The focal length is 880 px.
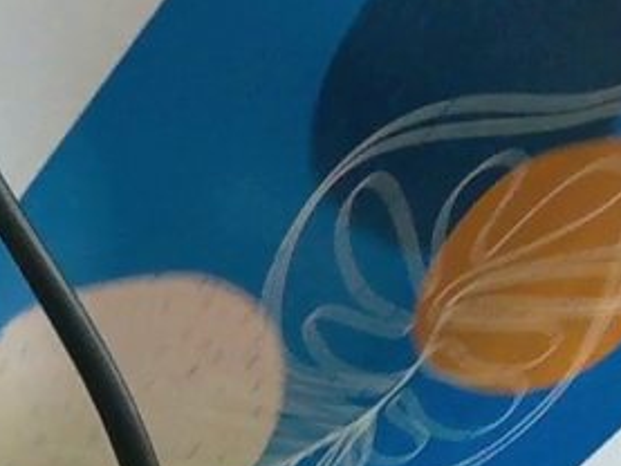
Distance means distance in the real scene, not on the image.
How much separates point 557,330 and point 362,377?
4.72 inches

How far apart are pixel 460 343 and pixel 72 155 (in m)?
0.244

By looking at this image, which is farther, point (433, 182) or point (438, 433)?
point (438, 433)

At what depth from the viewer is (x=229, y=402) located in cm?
44.5

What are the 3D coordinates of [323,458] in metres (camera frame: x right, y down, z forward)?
(0.008, 0.127, 0.494)

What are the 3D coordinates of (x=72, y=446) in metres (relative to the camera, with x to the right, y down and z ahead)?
(-0.117, 0.106, 0.419)

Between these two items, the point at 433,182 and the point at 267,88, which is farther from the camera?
the point at 433,182

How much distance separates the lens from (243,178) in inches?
15.20

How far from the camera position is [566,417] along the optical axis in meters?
0.562

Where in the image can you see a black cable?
(63, 310)

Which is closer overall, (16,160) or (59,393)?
(16,160)

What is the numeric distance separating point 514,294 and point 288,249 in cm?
14.2

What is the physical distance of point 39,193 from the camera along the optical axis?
1.146ft

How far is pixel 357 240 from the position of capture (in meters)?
0.428

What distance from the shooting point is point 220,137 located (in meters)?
0.372

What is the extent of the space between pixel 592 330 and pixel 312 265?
0.195 meters

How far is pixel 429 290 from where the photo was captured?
18.21 inches

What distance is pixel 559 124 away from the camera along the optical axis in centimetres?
44.4
